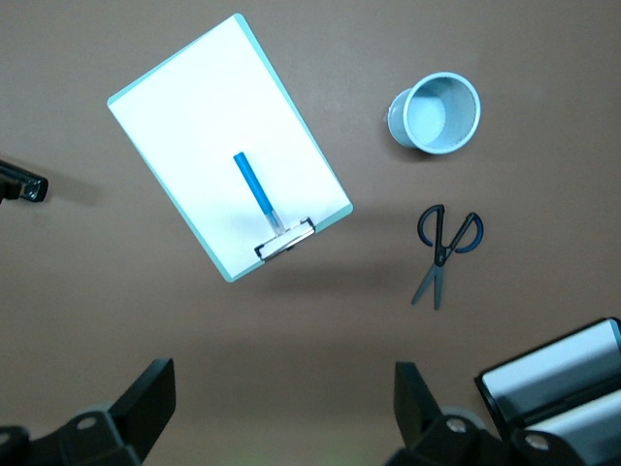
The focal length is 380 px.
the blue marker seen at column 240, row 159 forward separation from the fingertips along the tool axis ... 37 centimeters
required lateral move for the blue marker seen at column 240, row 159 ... Left
